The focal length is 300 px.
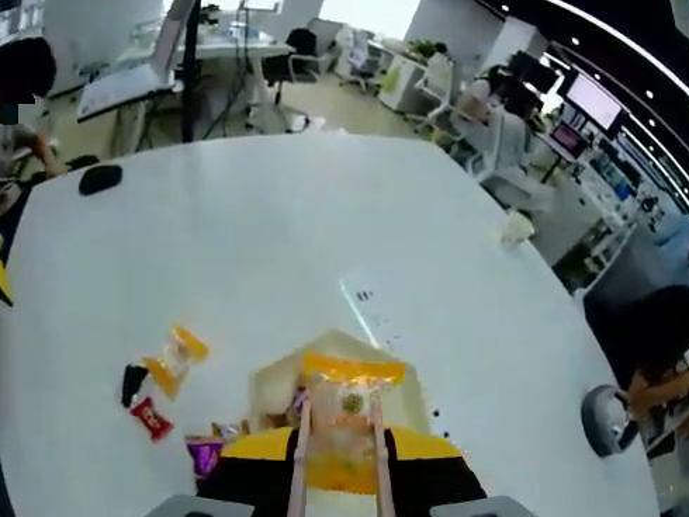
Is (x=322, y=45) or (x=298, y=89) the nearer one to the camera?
(x=322, y=45)

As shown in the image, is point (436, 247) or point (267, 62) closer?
point (436, 247)

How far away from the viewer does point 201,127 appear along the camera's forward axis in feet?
6.668

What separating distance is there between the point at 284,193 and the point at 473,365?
0.442 m

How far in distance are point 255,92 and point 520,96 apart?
1998 millimetres

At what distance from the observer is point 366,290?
0.442 meters

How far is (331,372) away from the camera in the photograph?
0.132m

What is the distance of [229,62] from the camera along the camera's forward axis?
5.983 feet

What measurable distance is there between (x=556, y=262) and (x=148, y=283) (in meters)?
2.618

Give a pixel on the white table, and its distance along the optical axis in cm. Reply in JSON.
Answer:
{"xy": [239, 239], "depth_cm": 43.8}

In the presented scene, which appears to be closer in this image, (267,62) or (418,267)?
(418,267)

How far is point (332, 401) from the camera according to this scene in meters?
0.118

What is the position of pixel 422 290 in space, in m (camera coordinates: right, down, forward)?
(0.128, 0.051, 0.477)

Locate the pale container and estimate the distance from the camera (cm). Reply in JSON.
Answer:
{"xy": [267, 381], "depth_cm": 30.1}

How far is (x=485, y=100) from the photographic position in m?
1.795

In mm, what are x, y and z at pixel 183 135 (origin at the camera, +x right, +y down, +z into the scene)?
(-520, -418, 816)

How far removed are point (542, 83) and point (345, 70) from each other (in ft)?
8.995

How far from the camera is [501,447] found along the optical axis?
1.059ft

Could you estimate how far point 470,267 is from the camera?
55.7 cm
